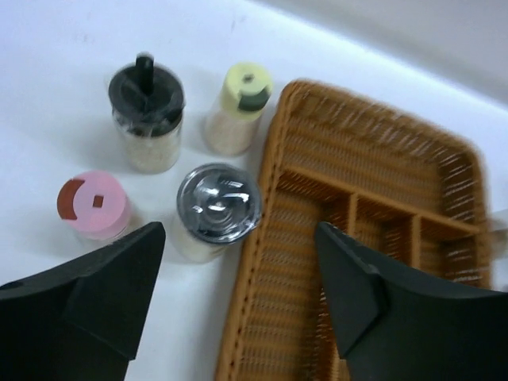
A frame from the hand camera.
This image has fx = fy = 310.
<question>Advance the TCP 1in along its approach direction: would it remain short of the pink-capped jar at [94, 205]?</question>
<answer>Yep.</answer>
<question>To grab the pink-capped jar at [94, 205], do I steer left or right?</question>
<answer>Left.</answer>
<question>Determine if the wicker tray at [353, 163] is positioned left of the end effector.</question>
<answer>Nope.</answer>
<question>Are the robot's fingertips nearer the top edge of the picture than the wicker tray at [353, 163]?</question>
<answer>Nope.</answer>
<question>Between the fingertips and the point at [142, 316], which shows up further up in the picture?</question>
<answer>The fingertips.</answer>
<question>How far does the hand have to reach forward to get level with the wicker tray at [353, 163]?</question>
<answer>Around 218mm.</answer>
